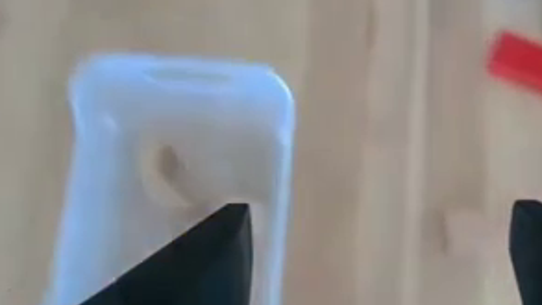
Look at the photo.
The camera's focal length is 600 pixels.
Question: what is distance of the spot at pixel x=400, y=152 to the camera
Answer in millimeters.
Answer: 446

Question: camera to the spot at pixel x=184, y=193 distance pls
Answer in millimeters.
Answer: 442

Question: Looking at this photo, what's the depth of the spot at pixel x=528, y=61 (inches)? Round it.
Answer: 18

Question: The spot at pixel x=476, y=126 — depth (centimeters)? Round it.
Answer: 45

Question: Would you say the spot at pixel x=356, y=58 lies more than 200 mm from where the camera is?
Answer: Yep

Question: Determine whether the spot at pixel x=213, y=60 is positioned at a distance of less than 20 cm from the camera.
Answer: Nope

